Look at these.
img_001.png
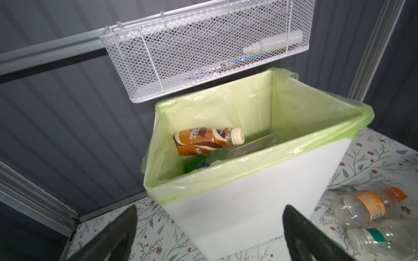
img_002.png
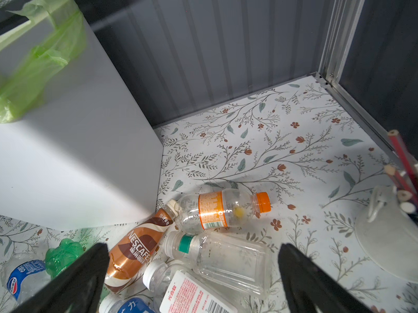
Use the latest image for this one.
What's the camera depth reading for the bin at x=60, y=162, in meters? Approximately 0.191 metres.
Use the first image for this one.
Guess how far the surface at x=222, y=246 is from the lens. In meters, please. Approximately 0.311 metres.
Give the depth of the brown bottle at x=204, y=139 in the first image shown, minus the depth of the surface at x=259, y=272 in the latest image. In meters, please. 0.083 metres.
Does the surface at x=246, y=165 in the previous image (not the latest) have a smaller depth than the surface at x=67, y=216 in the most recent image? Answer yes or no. Yes.
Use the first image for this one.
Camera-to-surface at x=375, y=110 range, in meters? Approximately 0.574 metres.
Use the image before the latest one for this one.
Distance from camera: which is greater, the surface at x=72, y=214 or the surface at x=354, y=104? The surface at x=72, y=214.
